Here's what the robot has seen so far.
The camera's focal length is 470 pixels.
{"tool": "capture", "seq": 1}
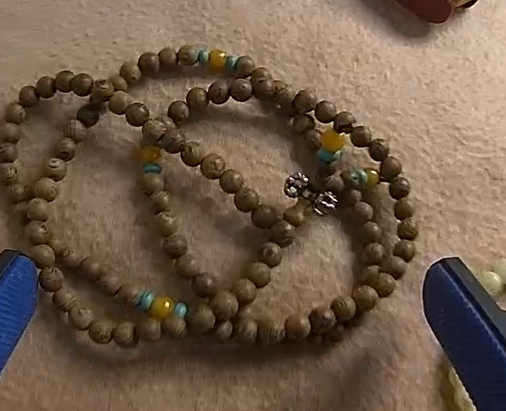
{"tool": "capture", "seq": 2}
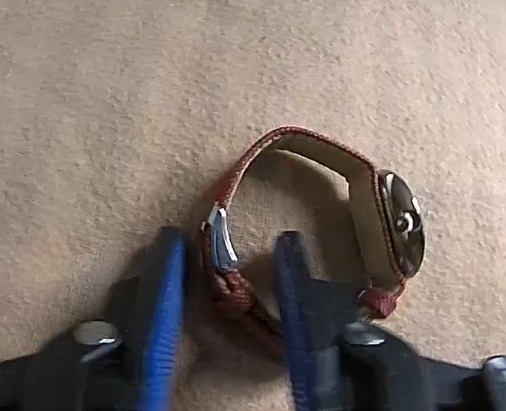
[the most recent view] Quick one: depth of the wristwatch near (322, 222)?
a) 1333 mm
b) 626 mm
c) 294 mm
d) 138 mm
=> d)
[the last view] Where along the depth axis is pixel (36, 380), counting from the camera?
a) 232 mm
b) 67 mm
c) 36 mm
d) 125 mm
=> b)
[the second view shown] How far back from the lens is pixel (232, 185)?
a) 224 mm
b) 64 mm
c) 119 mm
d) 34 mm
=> c)
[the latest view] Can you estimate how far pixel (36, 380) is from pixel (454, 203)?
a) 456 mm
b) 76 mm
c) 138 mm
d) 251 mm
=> c)
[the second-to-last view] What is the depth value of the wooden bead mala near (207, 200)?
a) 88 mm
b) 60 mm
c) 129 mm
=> c)
